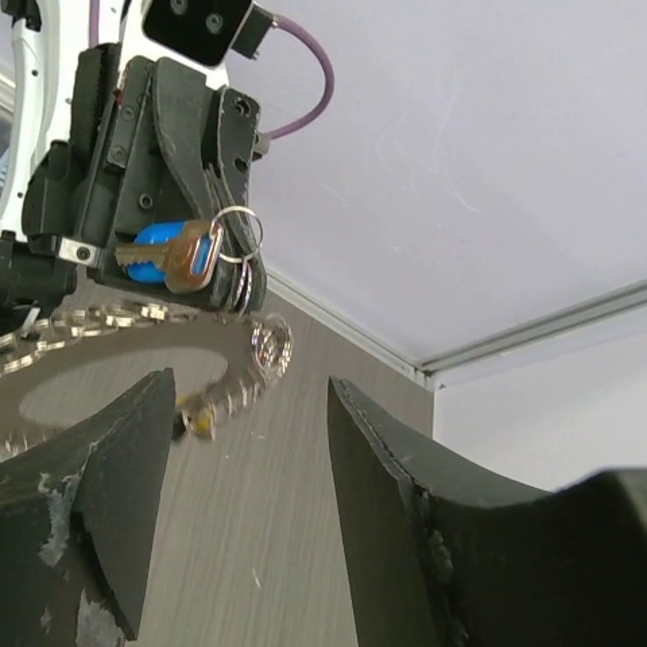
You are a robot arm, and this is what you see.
Tell the distance of the fingers tips to the key. Tell me briefly.
Measured from the fingertips, the key is 5.5 cm away.
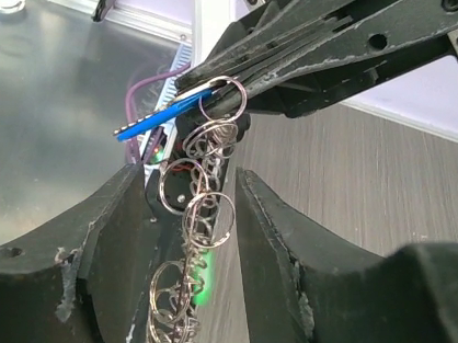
Tell the distance of the fingers tips to the blue-tagged key. Tell me briefly.
Measured from the fingertips, the blue-tagged key is 2.7 cm away.
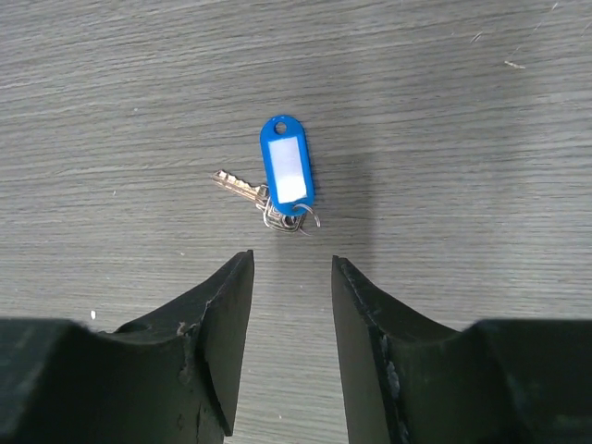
Tell the distance of the fingers tips to the key at (289, 224). Tell me briefly.
Measured from the fingertips, the key at (289, 224) is 3.9 cm away.
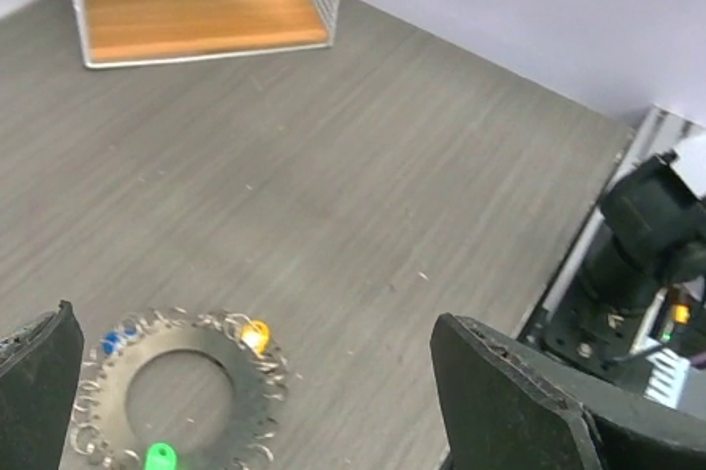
Tell the distance of the fingers tips to the green tag at (163, 459). Tell me briefly.
Measured from the fingertips, the green tag at (163, 459) is 30.8 cm away.
